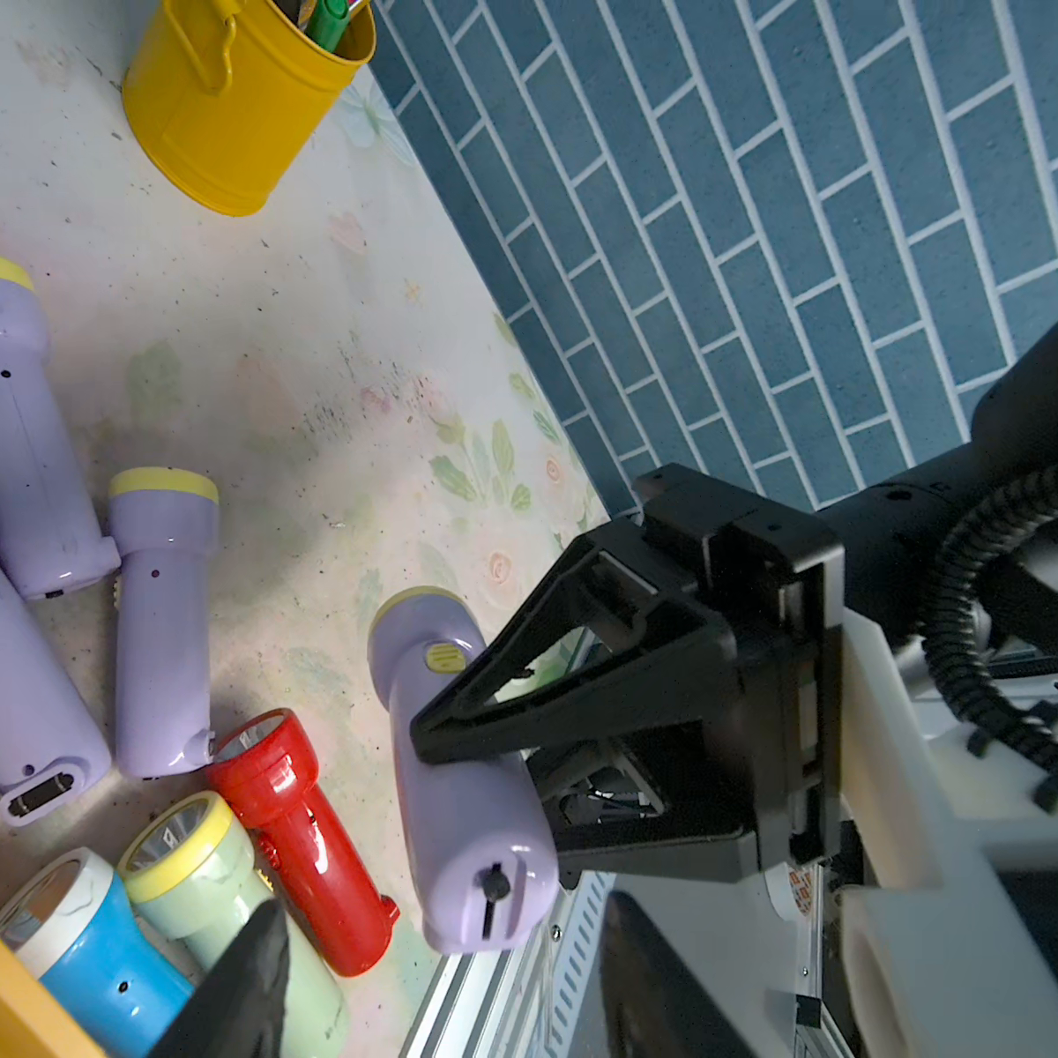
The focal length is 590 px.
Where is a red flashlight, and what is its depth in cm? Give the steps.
Position in the image: (261, 773)
Opposite edges: (239, 729), (385, 951)
Size in the image = sqrt((385 - 239)^2 + (951 - 729)^2) = 266 px
Real size: about 12.2 cm
Distance = focal length * real size / size in the image = 590 * 12.2 / 266 = 27.1 cm
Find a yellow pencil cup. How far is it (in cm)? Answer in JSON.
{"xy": [231, 85], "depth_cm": 29.5}
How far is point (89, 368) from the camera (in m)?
0.287
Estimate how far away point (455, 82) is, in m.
0.555
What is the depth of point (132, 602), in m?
0.245
